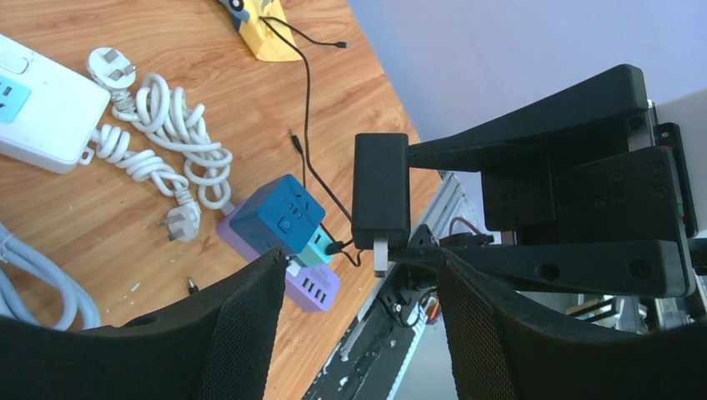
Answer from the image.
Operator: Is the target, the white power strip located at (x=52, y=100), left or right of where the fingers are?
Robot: Left.
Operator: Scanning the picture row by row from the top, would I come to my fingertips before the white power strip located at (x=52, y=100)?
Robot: No.
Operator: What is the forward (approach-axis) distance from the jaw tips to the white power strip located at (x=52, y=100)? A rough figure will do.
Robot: 15 centimetres.
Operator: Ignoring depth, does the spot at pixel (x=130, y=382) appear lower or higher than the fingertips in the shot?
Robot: Lower.
